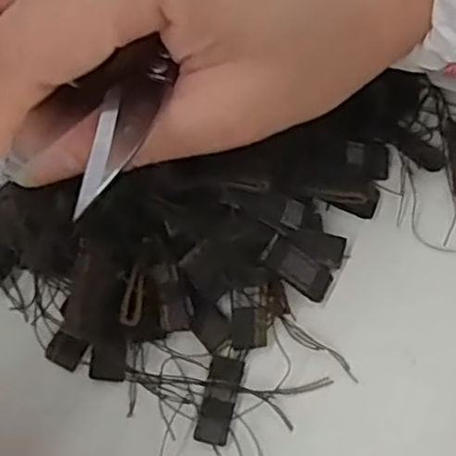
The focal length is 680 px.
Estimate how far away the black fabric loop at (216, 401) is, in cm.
18.9
